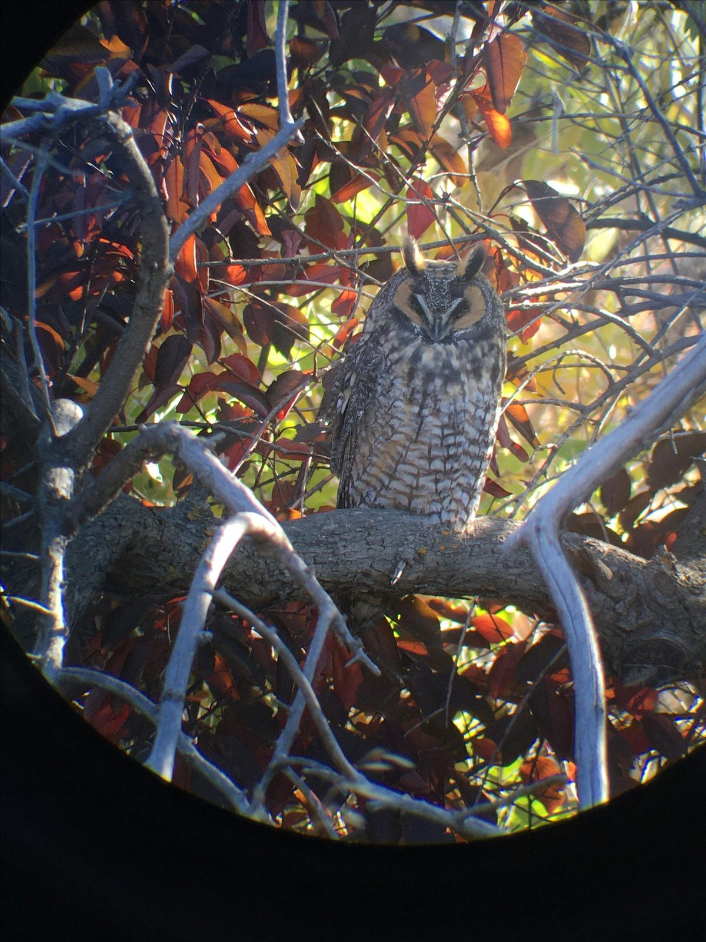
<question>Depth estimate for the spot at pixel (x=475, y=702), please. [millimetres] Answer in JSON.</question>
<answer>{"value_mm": 703}</answer>
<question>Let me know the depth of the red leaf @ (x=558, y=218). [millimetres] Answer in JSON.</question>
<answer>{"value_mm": 742}</answer>
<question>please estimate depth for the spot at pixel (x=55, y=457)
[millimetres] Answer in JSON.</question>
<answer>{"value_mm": 578}</answer>
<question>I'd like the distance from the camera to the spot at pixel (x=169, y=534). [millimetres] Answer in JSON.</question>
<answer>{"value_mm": 630}</answer>
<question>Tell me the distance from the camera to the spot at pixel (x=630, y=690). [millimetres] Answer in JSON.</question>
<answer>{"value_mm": 701}</answer>
